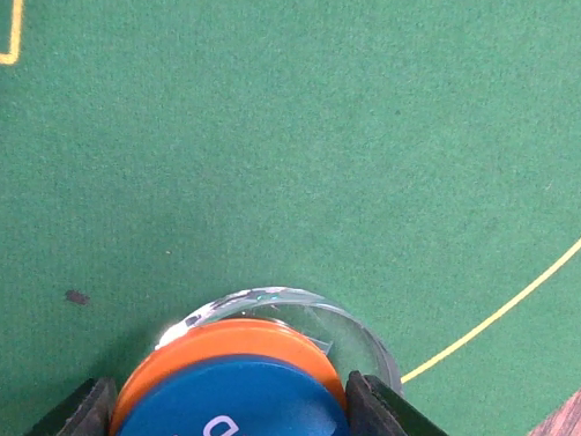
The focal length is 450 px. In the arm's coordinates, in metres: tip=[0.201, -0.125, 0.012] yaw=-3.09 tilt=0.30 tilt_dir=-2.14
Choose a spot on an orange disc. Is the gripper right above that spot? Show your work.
Orange disc: pixel (261, 338)
Spot straight below the gripper: (231, 403)
Gap right in the image ≈ 0.006 m
Gap up in the image ≈ 0.017 m
Image right, in the arm's axes = (cos(yaw), sin(yaw)) = (cos(-3.09), sin(-3.09)) = (-0.999, -0.052)
Image up, in the arm's axes = (-sin(yaw), cos(yaw)) = (0.052, -0.999)
Move = gap right × image right + gap up × image up = 0.006 × (-0.999, -0.052) + 0.017 × (0.052, -0.999) = (-0.005, -0.017) m
New position = tip + move = (0.201, -0.125) + (-0.005, -0.017) = (0.196, -0.142) m
Distance to move = √((-0.005)² + (-0.017)²) = 0.018 m
Lined up (within 0.02 m)? 0.018 < 0.02, so yes
